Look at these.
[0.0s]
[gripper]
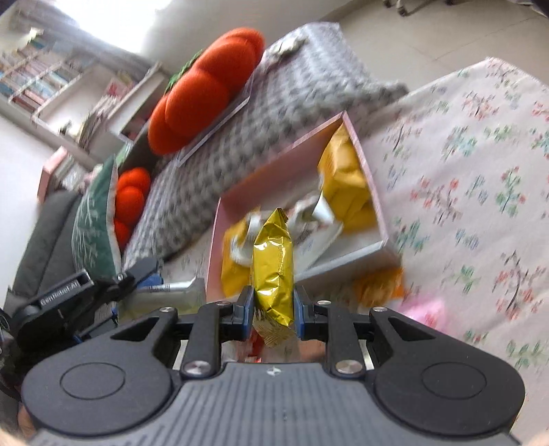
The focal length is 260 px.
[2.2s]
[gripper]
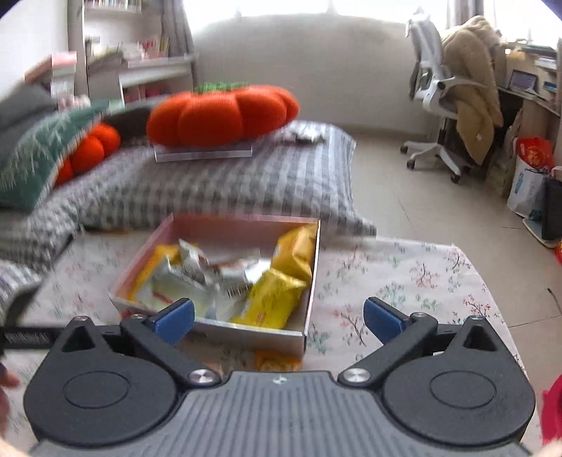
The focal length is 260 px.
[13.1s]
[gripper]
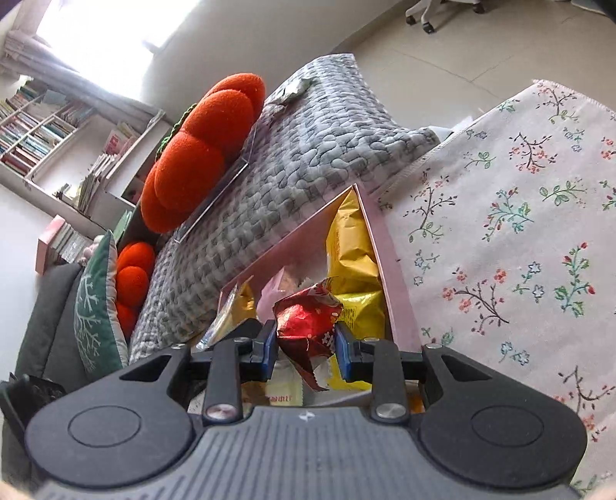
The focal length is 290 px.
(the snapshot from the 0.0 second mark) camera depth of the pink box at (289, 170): 14.6 in
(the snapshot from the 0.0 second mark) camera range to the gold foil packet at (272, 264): 5.3 in
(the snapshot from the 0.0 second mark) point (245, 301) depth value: 4.2 in
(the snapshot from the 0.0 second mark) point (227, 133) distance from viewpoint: 18.6 in
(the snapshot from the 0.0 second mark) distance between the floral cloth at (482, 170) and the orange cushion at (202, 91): 17.8 in
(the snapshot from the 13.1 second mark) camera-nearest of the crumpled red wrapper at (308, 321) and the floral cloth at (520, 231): the crumpled red wrapper
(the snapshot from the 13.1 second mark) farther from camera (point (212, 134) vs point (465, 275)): point (212, 134)
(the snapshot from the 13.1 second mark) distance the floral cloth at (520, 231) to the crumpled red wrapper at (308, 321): 7.0 in
